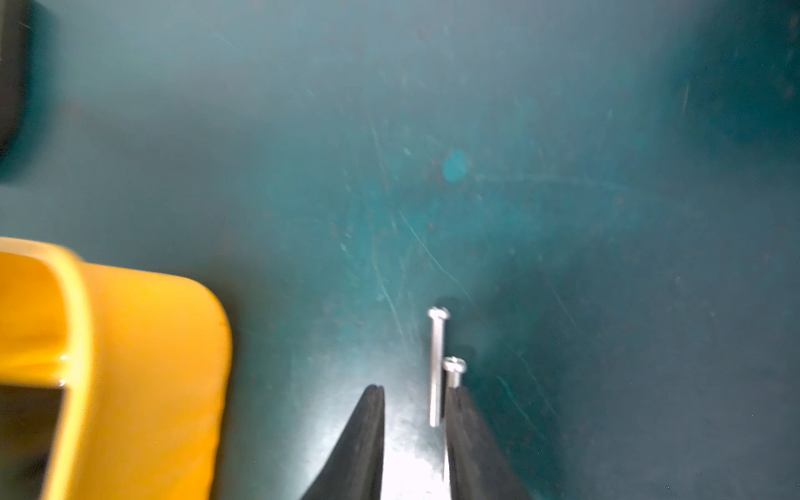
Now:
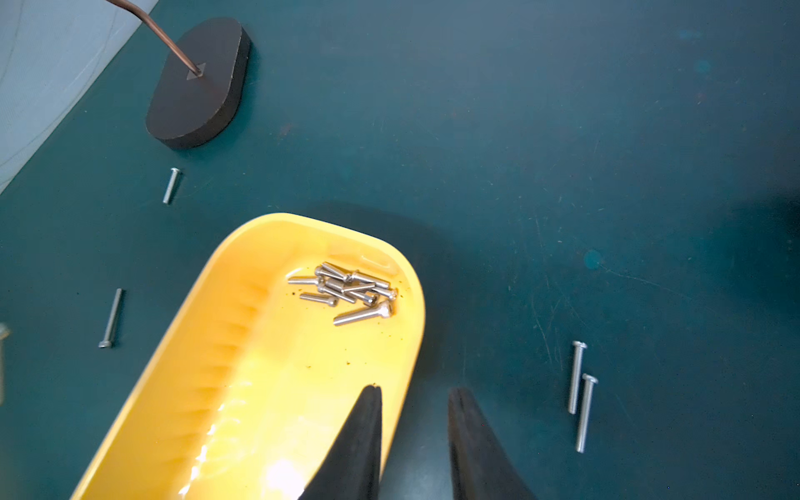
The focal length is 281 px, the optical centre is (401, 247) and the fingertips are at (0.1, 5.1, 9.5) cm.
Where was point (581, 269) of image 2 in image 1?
[441, 187]
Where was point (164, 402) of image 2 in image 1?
out of view
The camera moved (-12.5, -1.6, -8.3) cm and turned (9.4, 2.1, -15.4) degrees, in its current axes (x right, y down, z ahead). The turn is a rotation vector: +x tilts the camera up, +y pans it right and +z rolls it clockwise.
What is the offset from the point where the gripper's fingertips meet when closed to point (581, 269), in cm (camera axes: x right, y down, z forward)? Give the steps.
In image 1: (441, 187)
Lens distortion: small
Without the rotation = (441, 187) rotated by (-9.4, -2.1, 15.4) degrees = (438, 245)
Parallax in x = 438 - 581 = -143 px
Pixels from centre = 438 - 401 = 37 px
Depth = (focal length · move right - pixels from centre · move ahead) / parallax = (281 · (-12.5) - 37 · (-8.3)) / (-143) = (-3512.5 - (-307.1)) / (-143) = -3205.4 / (-143) = 22.4 cm
Right of the camera = (x - centre x) · depth / focal length = (581 - 401) · 22.4 / 281 = 14.3 cm
Down from the camera = (y - centre y) · depth / focal length = (269 - 247) · 22.4 / 281 = 1.8 cm
Offset = (right, down, depth) - fingertips = (14.3, 1.8, 22.4) - (0.1, 5.1, 9.5) = (14.2, -3.3, 12.9) cm
Would the fingertips close on that exact spot? no
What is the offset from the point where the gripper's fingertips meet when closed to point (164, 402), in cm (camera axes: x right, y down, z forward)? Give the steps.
In image 1: out of view, so can't triangulate
Depth ≈ 20.0 cm
Right of the camera ≈ -17.0 cm
Down from the camera ≈ 10.3 cm
Offset = (right, down, depth) - fingertips = (-17.0, 10.3, 20.0) - (0.1, 5.1, 9.5) = (-17.1, 5.2, 10.5) cm
Would the fingertips close on that exact spot? no
